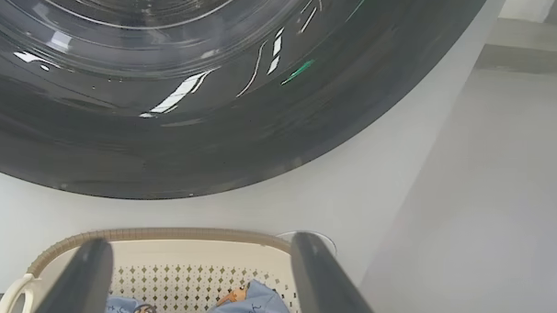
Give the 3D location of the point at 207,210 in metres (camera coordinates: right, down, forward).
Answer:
(-0.073, 0.057, 0.460)

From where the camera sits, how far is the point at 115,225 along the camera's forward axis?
0.446 m

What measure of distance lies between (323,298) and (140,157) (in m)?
0.298

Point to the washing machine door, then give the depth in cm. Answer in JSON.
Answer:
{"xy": [142, 160], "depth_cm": 35.6}

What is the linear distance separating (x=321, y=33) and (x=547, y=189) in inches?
30.67

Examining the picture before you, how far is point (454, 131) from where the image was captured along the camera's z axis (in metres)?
1.047

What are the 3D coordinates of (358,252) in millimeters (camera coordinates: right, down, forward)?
(97, 118, 556)

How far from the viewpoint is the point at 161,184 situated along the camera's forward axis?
0.370m

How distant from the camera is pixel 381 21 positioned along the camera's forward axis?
33.2 centimetres

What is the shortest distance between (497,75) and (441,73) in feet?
3.455

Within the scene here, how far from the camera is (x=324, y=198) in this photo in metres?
0.483

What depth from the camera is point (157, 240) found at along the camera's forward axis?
1.502ft

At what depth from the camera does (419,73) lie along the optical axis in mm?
348

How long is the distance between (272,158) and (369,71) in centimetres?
9.7

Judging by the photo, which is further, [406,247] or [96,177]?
[406,247]

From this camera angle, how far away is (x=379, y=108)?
0.357m

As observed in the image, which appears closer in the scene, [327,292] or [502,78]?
[327,292]

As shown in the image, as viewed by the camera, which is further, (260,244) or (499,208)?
(499,208)
